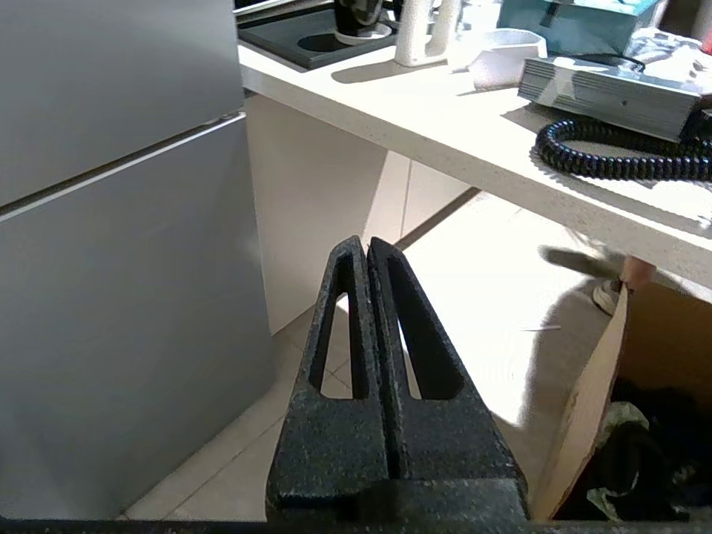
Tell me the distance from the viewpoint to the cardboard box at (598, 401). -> About 0.724 m.
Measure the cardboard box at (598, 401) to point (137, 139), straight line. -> Roughly 0.736 m in a straight line.
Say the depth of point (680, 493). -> I'd say 0.784 m.
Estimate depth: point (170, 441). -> The depth is 0.859 m.
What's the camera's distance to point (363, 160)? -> Somewhere near 1.058 m.
